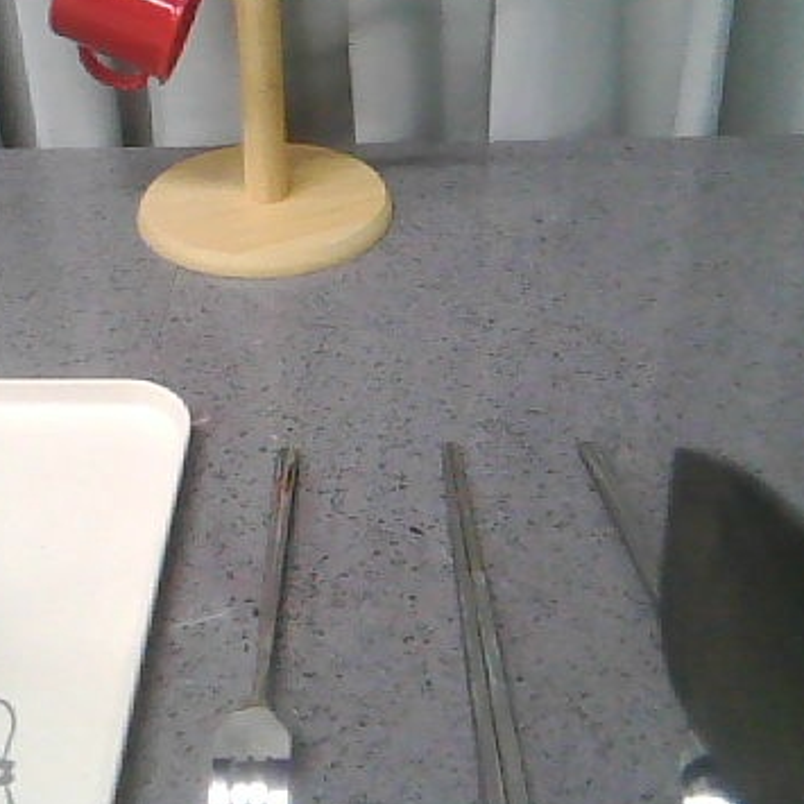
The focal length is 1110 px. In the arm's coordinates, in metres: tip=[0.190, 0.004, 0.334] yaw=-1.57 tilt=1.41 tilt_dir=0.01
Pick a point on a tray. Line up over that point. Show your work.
Tray: at (46, 479)
Where the gripper would land: below the picture
Error right in the picture ≈ -0.124 m
Error up in the picture ≈ 0.273 m
Picture right, in the arm's axes = (cos(yaw), sin(yaw)) = (cos(-1.57), sin(-1.57)) = (0.001, -1.000)
Picture up, in the arm's axes = (-sin(yaw), cos(yaw)) = (1.000, 0.001)
Move = error right × picture right + error up × picture up = -0.124 × (0.001, -1.000) + 0.273 × (1.000, 0.001) = (0.273, 0.124) m
Goal = tip + move = (0.190, 0.004) + (0.273, 0.124) = (0.463, 0.128) m
Distance to move = √(0.273² + 0.124²) = 0.300 m
Already lined up (within 0.02 m)? 0.300 ≥ 0.02, so no
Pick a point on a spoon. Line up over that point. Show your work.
Spoon: at (705, 800)
Where the gripper would land: below the picture
Error right in the picture ≈ 0.101 m
Error up in the picture ≈ 0.128 m
Picture right, in the arm's axes = (cos(yaw), sin(yaw)) = (cos(-1.57), sin(-1.57)) = (0.001, -1.000)
Picture up, in the arm's axes = (-sin(yaw), cos(yaw)) = (1.000, 0.001)
Move = error right × picture right + error up × picture up = 0.101 × (0.001, -1.000) + 0.128 × (1.000, 0.001) = (0.128, -0.101) m
Goal = tip + move = (0.190, 0.004) + (0.128, -0.101) = (0.318, -0.097) m
Distance to move = √(0.128² + (-0.101)²) = 0.163 m
Already lined up (within 0.02 m)? 0.163 ≥ 0.02, so no
